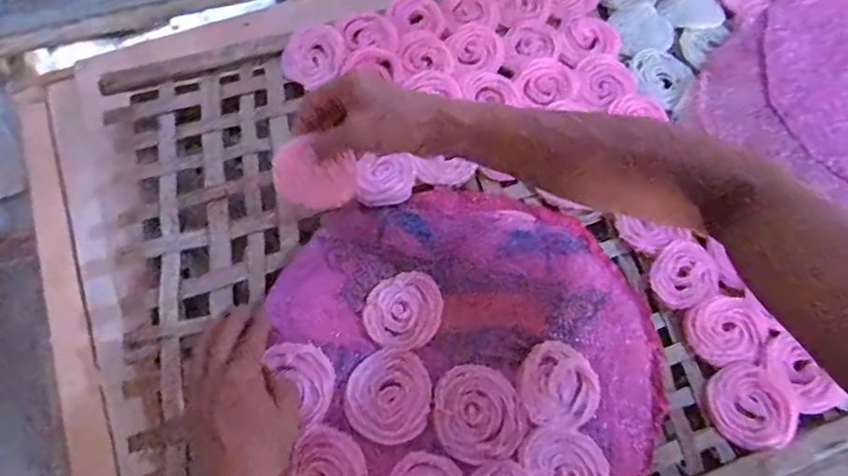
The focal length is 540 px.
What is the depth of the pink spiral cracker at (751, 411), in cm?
49.1
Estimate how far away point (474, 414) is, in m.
0.46
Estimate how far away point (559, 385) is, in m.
0.48
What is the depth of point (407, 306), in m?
0.50
